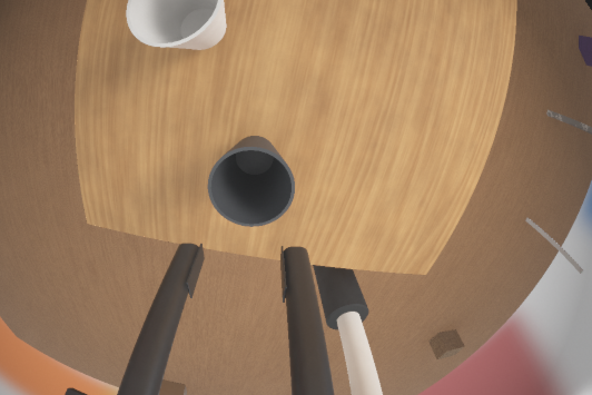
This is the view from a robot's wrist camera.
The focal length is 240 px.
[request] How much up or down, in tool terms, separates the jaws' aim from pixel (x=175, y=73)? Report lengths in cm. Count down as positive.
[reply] -9.6
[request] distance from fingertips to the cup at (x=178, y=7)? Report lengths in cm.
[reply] 25.0
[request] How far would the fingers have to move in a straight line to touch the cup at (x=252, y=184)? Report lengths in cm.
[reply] 17.6
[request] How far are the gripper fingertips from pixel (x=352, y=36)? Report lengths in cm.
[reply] 27.0
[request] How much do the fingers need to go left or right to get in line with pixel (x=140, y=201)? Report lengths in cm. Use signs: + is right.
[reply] -17.1
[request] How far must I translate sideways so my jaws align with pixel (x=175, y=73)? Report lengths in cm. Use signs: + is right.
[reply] -9.6
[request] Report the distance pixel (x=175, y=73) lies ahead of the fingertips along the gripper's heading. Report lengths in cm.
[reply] 19.7
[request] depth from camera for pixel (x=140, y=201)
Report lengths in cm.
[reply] 31.8
